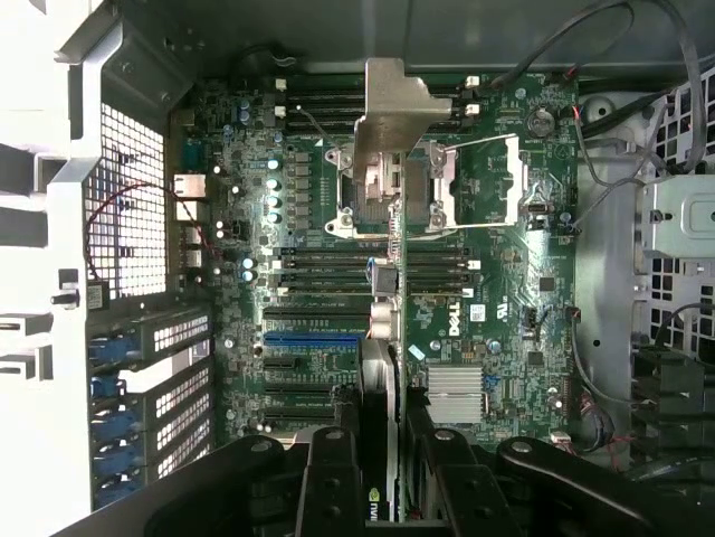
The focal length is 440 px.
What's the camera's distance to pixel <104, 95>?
22.7 cm.
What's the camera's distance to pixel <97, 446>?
23.0 cm.
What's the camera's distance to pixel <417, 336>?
34.6 cm.
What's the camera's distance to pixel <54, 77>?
37.4 cm.
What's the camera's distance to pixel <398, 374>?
14.2 cm.
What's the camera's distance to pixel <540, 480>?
9.2 cm.
